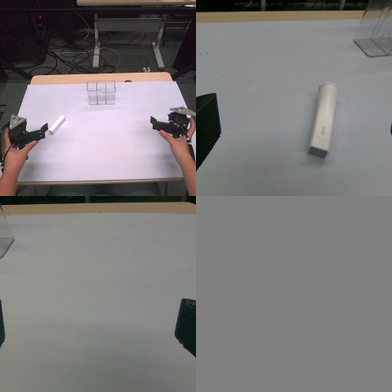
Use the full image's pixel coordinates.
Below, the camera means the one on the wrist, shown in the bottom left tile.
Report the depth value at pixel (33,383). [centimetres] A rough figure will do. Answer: 16
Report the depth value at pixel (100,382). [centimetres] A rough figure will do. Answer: 16
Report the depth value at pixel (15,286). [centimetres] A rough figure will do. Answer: 23
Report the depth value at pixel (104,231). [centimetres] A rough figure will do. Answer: 31
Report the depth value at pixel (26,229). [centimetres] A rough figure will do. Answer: 32
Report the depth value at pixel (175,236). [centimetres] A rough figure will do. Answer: 31
